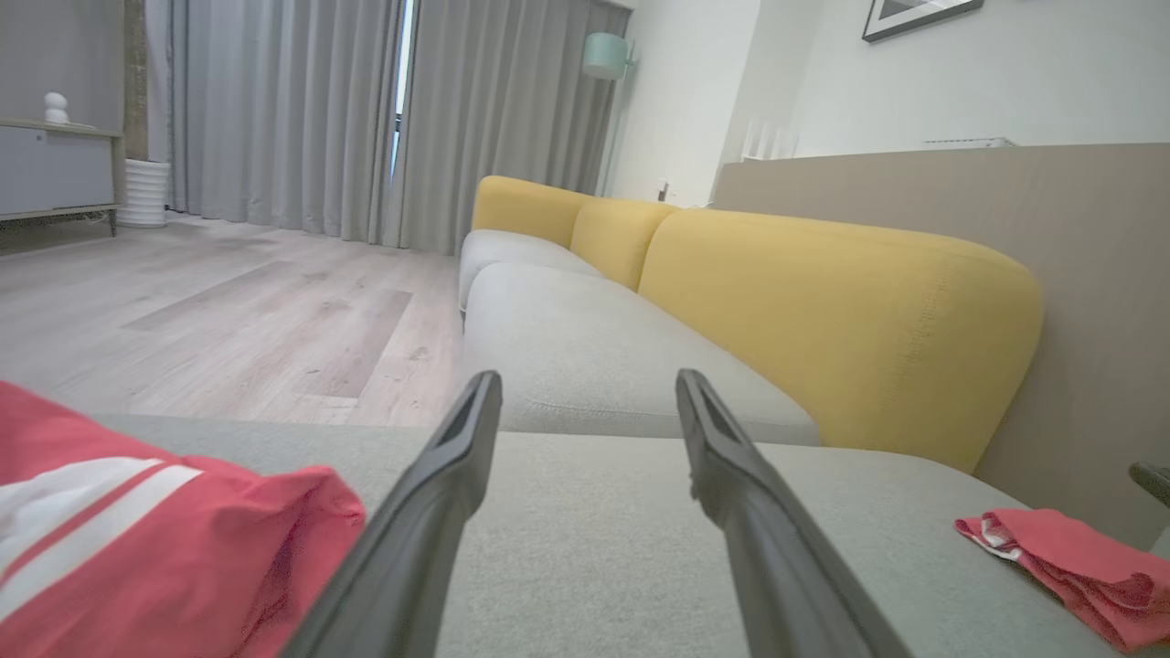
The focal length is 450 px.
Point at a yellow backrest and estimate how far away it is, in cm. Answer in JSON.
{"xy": [883, 318], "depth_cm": 72.5}
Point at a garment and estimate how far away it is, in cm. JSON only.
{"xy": [172, 554], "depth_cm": 14.0}
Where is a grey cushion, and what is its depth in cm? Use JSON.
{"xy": [587, 348], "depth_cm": 75.7}
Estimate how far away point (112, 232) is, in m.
2.014
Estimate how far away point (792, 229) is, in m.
1.009
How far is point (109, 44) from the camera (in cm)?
207.8
